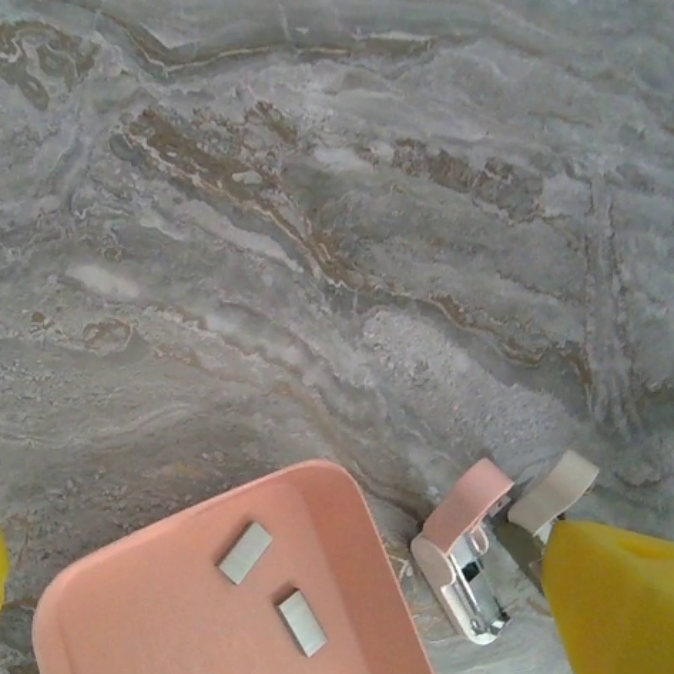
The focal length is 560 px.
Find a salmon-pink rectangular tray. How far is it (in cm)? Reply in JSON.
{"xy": [147, 612], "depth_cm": 22.8}
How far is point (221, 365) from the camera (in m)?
0.268
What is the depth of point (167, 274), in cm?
27.0
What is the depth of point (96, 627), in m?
0.221
